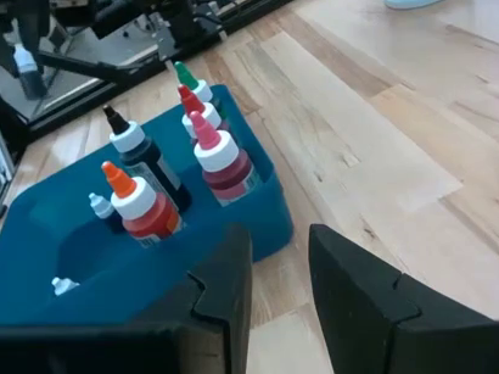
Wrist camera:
**Estimate the left/right move needed to align the gripper with the teal bin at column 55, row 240. Round it.**
8 in left

**Find how much the teal bin is above or below the end effector axis, per the wrist camera. Round it.**
6 in down

**Suppose you drive the end effector forward by 30 in. Would you still come up short of the teal bin? Write 1 for yes and 0 for no.**
0

**For this image, determine the depth of the small bottle at column 231, row 178. Round it.**
Approximately 10 in

**Is the small bottle at column 231, row 178 on the left or right of the gripper as seen in the photo?**
Left

